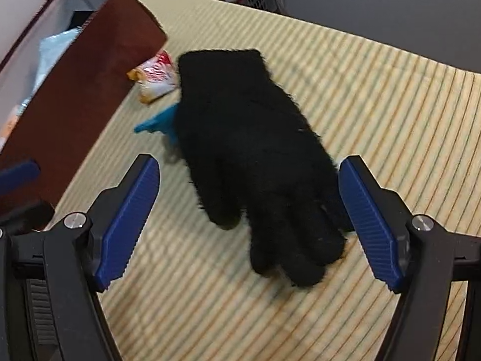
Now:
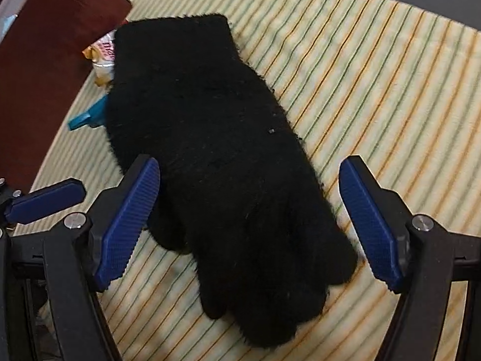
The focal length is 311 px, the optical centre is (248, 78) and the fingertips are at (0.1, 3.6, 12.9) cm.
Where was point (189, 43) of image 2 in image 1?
[236, 69]
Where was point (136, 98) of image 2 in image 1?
[198, 109]
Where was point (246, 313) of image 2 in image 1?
[290, 260]
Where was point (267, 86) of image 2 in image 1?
[292, 101]
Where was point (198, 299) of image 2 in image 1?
[245, 262]
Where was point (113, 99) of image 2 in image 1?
[179, 110]
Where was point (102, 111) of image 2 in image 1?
[169, 119]
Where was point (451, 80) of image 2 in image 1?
[419, 96]
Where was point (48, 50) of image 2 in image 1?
[94, 70]
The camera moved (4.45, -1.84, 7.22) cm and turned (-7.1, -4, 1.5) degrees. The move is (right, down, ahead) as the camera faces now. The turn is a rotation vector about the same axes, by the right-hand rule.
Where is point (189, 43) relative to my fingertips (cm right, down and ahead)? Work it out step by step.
In image 1: (236, 69)
Lens distortion: small
Corrected for the turn = (236, 69) rotated by (7.1, 4, -1.5) degrees = (257, 30)
Shift in x = 257 − 189 = 68 px
Pixels from centre = 257 − 248 = 9 px
Depth = (focal length × move right − pixels from centre × move ahead) / shift = (311 × 4.45 − 9 × 7.22) / 68 = (1383.95 − 64.98) / 68 = 1318.97 / 68 = 19.4 cm
Right of the camera ≈ -3.8 cm
Down from the camera ≈ -2.3 cm
Offset = (right, down, depth) − fingertips = (-3.8, -2.3, 19.4) − (0.1, 3.6, 12.9) = (-3.9, -5.9, 6.5) cm
Between the fingers? no
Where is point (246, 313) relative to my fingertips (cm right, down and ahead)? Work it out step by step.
In image 1: (290, 260)
Lens distortion: too large to triangulate
Estimated depth ≈ 12.0 cm
Right of the camera ≈ -0.1 cm
Down from the camera ≈ 11.4 cm
Offset = (right, down, depth) − fingertips = (-0.1, 11.4, 12.0) − (0.1, 3.6, 12.9) = (-0.2, 7.8, -0.9) cm
Between the fingers? no
